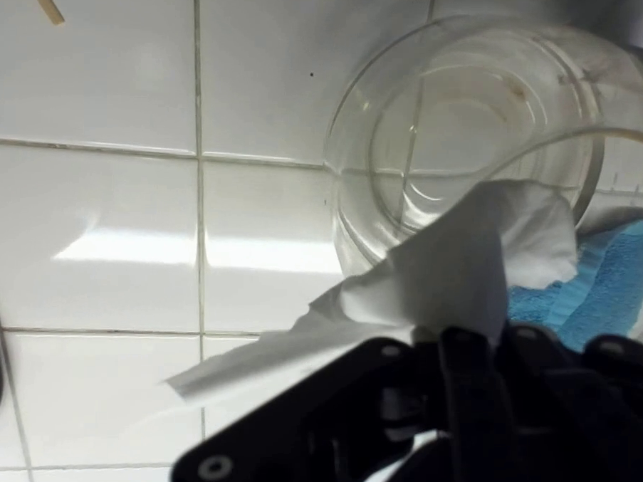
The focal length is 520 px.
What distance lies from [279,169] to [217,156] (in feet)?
0.108

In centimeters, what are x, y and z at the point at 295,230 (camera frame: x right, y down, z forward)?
(-1.5, -0.6, 30.6)

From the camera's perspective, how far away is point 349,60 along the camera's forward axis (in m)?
0.266

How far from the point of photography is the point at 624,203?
31.0 cm

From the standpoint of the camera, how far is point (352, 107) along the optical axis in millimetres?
276

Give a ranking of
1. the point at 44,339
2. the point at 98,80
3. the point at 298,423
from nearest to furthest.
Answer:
the point at 298,423 < the point at 98,80 < the point at 44,339

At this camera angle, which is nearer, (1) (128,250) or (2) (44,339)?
(1) (128,250)

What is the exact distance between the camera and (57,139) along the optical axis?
0.912 feet

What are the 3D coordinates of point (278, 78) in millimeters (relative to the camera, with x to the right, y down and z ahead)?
(-21, -82, 269)

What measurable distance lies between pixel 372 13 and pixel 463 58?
5.3 cm

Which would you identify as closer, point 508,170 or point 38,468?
point 508,170

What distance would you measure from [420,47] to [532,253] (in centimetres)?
15.1

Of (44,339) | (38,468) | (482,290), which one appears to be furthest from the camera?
(38,468)

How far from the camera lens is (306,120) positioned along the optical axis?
0.915 ft

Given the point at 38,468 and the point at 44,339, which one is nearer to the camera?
the point at 44,339

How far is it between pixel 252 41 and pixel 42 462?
312mm

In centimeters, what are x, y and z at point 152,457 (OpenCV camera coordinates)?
(-11.7, 15.2, 37.7)

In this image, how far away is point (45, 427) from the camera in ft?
1.177

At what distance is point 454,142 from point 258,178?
111 millimetres

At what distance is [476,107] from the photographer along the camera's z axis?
0.279m

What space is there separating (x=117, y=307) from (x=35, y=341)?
54 millimetres

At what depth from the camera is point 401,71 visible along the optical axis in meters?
0.269

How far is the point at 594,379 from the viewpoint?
9.7 centimetres
